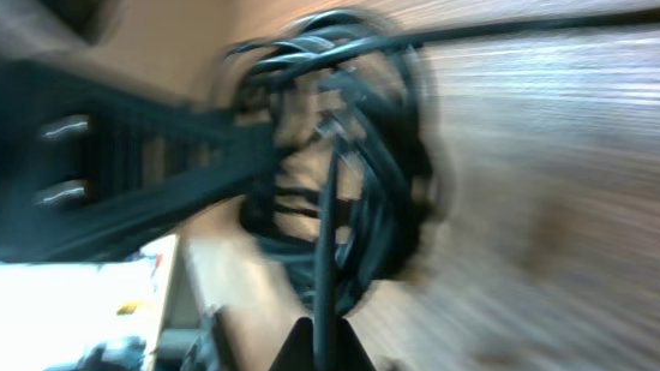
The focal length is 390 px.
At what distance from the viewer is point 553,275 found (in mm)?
132

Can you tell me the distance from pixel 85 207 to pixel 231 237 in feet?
1.365

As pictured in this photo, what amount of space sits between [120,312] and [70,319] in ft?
0.722

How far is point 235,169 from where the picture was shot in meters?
0.126

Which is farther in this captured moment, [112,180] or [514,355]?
[514,355]

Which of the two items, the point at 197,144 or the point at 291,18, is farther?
the point at 291,18

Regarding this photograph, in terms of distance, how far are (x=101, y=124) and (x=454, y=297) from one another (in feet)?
0.491

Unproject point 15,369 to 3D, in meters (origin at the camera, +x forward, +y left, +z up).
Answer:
(1.732, 1.446, -0.843)

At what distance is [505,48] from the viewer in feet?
0.544

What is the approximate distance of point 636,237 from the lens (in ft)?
0.369

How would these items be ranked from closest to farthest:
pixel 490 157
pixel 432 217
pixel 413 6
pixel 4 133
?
pixel 4 133, pixel 490 157, pixel 432 217, pixel 413 6

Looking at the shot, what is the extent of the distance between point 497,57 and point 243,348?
36.4 cm

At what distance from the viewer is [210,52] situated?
2.512ft

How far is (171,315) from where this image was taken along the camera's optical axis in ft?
6.364

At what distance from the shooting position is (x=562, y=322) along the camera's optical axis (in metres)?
0.127

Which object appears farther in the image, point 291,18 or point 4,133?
point 291,18

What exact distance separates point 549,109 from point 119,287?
2213mm

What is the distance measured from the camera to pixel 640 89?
0.118 metres

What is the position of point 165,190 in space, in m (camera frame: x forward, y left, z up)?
(0.120, 0.051, -0.002)

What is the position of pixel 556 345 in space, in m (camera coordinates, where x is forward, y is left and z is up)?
(0.127, -0.075, -0.053)

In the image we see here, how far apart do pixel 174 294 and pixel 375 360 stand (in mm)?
1969

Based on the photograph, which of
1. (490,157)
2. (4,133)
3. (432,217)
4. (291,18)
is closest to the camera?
(4,133)

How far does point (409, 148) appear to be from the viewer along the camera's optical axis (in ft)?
0.421
